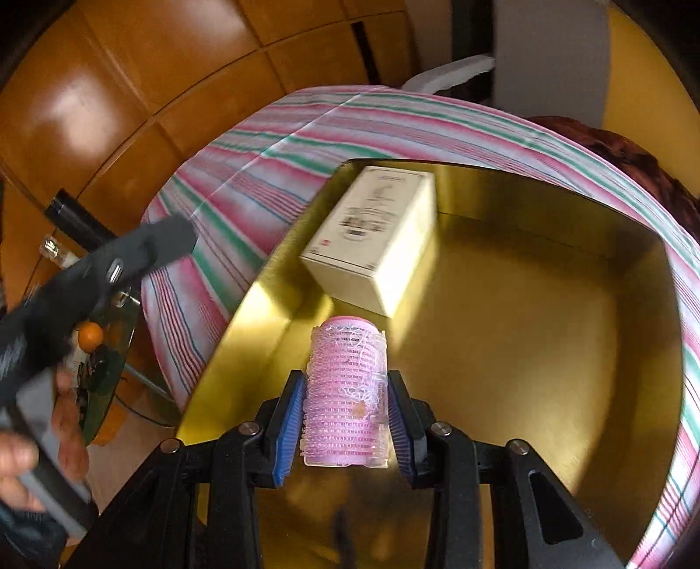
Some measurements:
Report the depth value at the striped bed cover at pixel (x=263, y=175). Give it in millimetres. Maybe 333 millimetres.
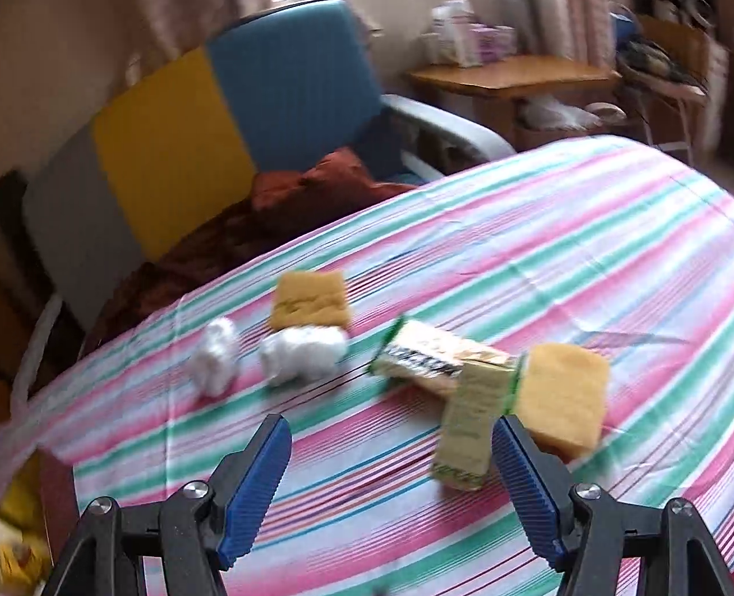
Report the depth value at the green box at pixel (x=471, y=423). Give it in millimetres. Maybe 178 millimetres.
